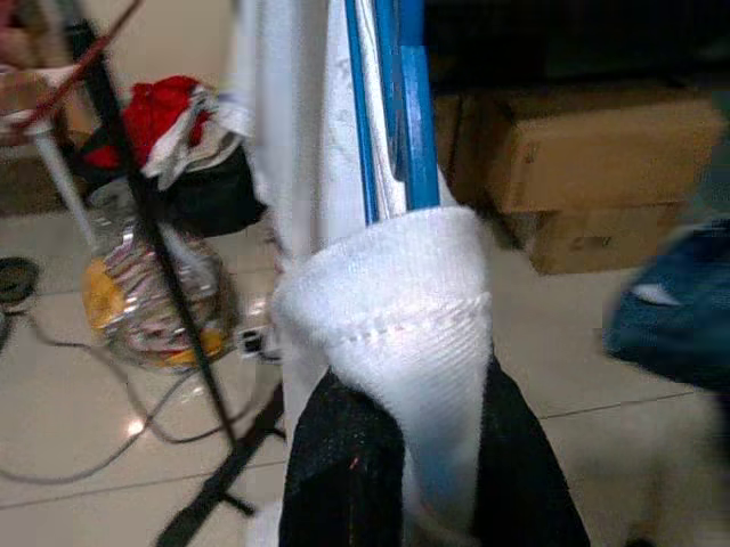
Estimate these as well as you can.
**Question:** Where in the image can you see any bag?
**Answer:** (147, 308)

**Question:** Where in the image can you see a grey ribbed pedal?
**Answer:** not visible

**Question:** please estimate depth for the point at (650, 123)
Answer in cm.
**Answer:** 99.4

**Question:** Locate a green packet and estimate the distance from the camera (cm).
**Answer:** not in view

